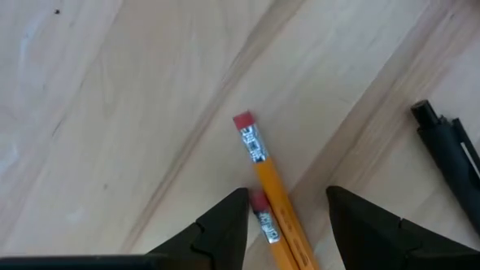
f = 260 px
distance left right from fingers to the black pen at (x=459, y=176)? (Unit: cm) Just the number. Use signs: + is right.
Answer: +6.3
